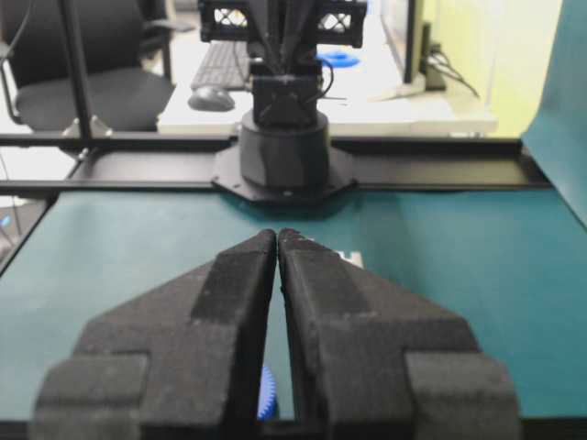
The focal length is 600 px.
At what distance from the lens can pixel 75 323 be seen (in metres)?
0.569

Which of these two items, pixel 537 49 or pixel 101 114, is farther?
pixel 101 114

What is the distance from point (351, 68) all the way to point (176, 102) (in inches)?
17.43

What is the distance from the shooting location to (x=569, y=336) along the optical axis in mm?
562

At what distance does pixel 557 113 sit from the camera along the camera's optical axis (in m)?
0.823

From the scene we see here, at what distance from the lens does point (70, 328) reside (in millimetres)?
562

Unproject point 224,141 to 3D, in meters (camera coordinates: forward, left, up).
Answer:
(0.936, 0.102, 0.137)

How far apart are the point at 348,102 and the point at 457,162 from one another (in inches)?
13.41

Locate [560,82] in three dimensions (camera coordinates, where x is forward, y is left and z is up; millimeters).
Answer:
(803, -366, 197)

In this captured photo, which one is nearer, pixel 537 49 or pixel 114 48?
pixel 537 49

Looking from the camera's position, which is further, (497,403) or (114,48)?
(114,48)

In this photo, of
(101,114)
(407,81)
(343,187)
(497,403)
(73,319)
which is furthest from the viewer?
(101,114)

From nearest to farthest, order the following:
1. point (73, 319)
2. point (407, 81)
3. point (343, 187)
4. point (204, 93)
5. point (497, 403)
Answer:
1. point (497, 403)
2. point (73, 319)
3. point (343, 187)
4. point (204, 93)
5. point (407, 81)

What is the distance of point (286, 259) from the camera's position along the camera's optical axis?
10.6cm

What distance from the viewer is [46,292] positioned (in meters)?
0.611

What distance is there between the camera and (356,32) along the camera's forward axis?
0.557 metres

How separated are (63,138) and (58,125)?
83.4 cm

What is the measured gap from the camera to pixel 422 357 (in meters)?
0.063

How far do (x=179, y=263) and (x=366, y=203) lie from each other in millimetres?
267

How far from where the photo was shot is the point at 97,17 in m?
1.868

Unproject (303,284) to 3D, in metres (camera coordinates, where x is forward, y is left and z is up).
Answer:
(0.085, -0.002, -0.008)

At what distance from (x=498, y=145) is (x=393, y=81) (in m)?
0.398

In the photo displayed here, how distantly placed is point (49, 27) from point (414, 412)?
201.5cm
